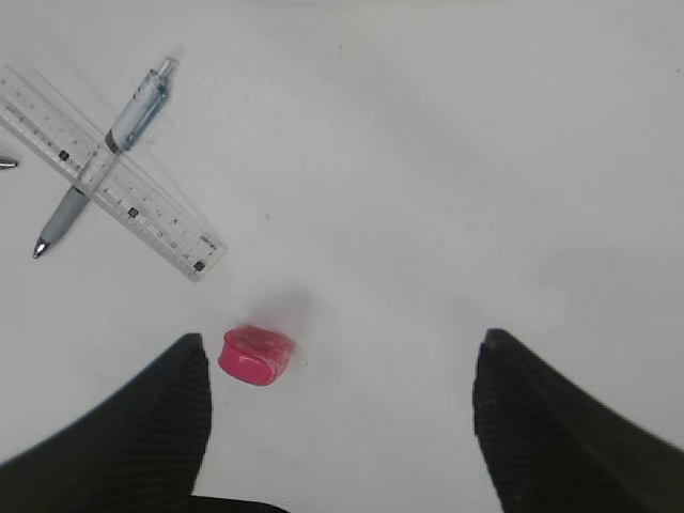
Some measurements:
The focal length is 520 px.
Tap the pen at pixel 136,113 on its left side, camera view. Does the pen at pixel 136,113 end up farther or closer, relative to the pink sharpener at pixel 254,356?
closer
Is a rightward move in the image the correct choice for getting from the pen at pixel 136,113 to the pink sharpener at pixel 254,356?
yes
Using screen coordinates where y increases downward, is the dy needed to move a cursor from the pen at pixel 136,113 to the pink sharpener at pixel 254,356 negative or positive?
positive
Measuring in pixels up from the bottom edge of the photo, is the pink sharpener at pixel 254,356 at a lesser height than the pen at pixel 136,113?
yes
